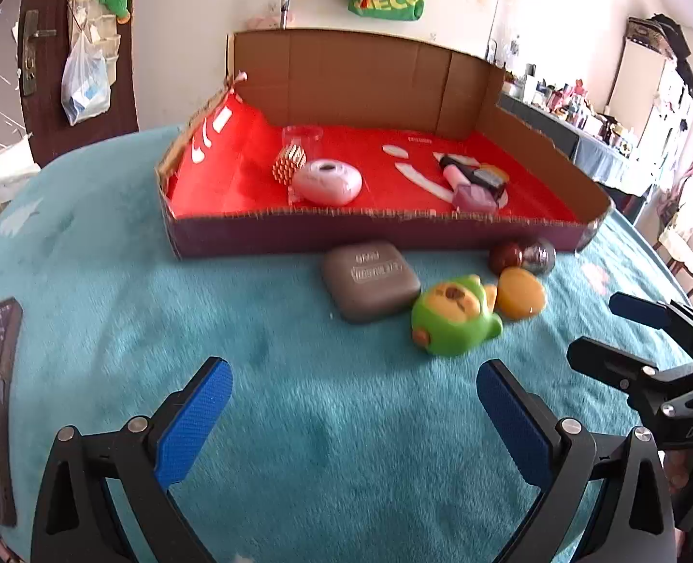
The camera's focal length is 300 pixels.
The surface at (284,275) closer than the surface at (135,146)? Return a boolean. True
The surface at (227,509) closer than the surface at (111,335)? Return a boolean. True
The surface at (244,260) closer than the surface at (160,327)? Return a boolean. False
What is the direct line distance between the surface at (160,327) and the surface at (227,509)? Approx. 100 millimetres
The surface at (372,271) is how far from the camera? Approx. 163 millimetres
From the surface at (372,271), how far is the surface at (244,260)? Approx. 81 millimetres
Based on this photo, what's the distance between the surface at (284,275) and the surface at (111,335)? Approx. 113 millimetres
